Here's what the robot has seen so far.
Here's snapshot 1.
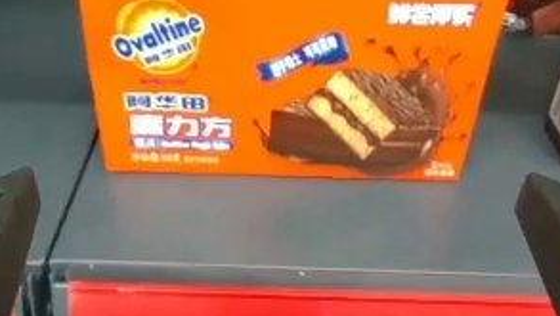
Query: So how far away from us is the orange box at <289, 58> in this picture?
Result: Around 10.3in
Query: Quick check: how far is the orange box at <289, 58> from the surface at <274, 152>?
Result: Around 1.8in
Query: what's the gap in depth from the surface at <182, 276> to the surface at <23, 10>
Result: Around 8.4in
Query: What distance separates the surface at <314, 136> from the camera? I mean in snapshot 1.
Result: Around 11.1in
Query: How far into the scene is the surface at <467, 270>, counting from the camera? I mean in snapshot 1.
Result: Around 10.0in
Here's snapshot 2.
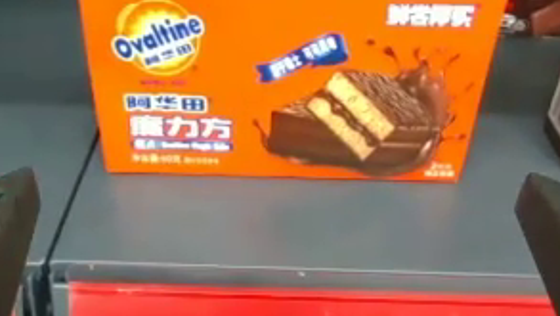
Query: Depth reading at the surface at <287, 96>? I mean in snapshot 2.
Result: Around 10.7in
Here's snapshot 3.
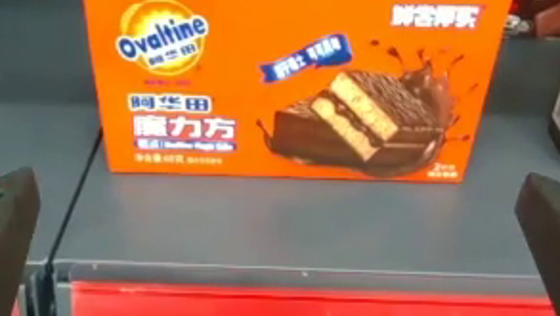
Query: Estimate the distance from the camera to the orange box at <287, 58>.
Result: Around 10.3in
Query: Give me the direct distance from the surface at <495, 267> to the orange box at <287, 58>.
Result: Around 4.7in
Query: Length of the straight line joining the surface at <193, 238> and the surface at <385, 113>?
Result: Around 3.9in
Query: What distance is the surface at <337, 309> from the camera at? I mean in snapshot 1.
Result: Around 9.7in
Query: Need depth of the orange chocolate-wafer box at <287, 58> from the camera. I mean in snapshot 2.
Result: Around 10.3in
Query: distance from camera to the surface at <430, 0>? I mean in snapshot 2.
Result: Around 9.9in
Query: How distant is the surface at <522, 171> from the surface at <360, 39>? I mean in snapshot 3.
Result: Around 4.8in
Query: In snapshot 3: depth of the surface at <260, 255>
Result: Around 10.0in
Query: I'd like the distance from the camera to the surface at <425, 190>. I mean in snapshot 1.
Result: Around 11.7in
